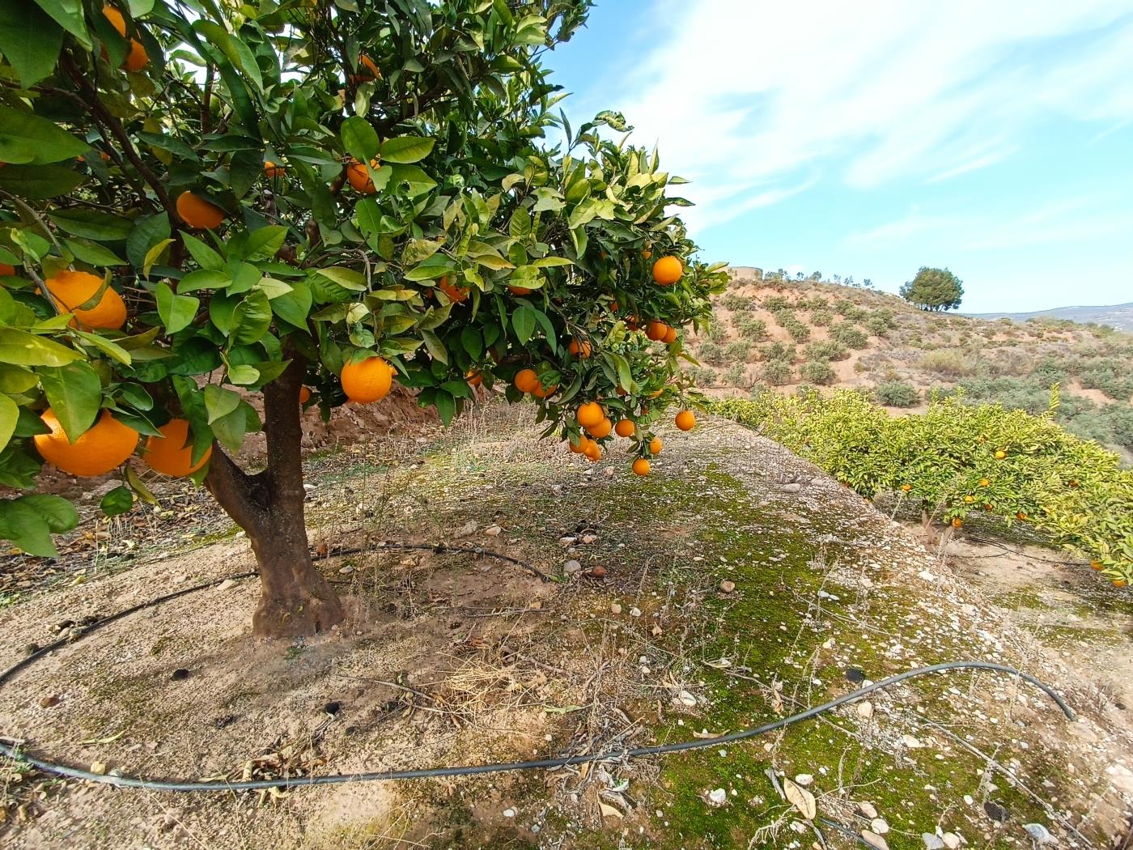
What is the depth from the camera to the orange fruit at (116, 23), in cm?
89.6
